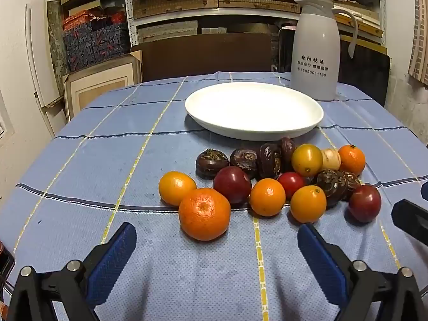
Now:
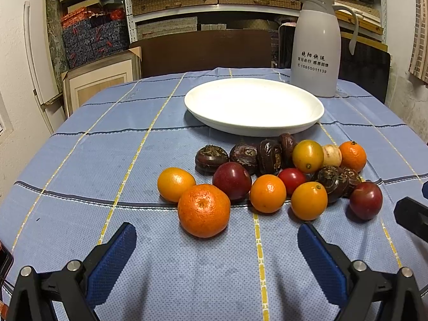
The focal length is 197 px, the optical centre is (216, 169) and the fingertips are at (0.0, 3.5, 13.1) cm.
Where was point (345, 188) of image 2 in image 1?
[344, 191]
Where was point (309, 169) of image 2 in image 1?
[308, 172]
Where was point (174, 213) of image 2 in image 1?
[175, 216]
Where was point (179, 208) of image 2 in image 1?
[180, 211]
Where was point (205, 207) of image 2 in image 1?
[205, 211]
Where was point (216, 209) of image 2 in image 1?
[217, 213]
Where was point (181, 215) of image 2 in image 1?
[182, 218]
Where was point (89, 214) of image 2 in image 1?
[91, 217]
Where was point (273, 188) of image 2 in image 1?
[273, 192]
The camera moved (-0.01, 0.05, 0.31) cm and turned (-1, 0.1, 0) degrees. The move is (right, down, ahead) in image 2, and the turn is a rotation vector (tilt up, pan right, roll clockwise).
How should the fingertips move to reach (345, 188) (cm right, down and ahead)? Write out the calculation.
Match in image 1: (344, 191)
Lens distortion: too large to triangulate
Depth by eye: about 17.2 cm
Right of the camera: about 13.5 cm
Down from the camera: about 2.0 cm
Offset = (right, down, depth) - fingertips = (13.5, 2.0, 17.2) - (0.0, 3.5, 13.1) = (13.5, -1.5, 4.1) cm
Between the fingers? no
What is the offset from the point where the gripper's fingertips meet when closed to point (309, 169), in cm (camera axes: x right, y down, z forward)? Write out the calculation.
Match in image 1: (308, 172)
Lens distortion: small
Corrected for the turn = (308, 172) rotated by (1, -0.1, 0) degrees = (308, 169)
Shift in x = 308 - 309 = -1 px, too small to triangulate
Depth by eye: about 19.0 cm
Right of the camera: about 9.7 cm
Down from the camera: about -0.1 cm
Offset = (right, down, depth) - fingertips = (9.7, -0.1, 19.0) - (0.0, 3.5, 13.1) = (9.7, -3.6, 5.9) cm
Between the fingers? no
